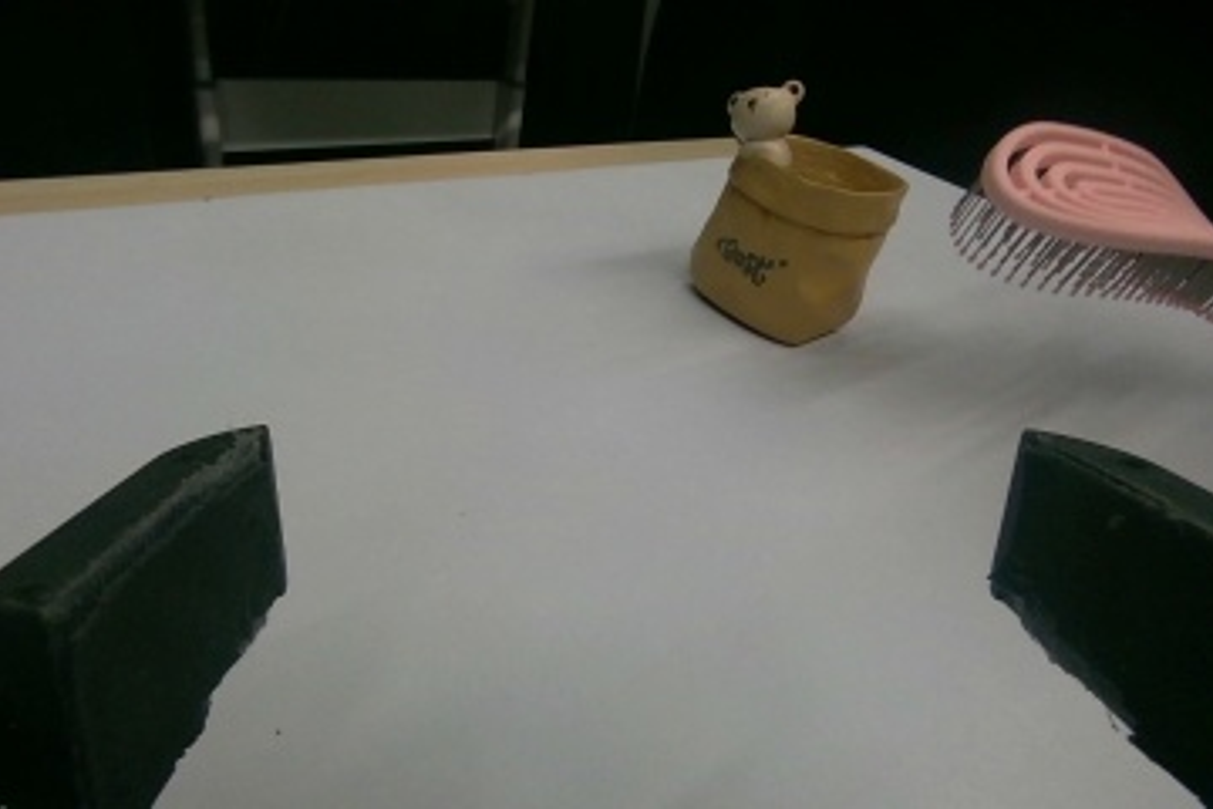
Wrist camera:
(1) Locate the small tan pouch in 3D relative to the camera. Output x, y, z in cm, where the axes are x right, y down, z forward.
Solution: [9.9, -8.1, 31.4]
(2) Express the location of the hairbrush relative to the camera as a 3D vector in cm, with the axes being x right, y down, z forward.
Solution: [16.6, -5.9, 23.8]
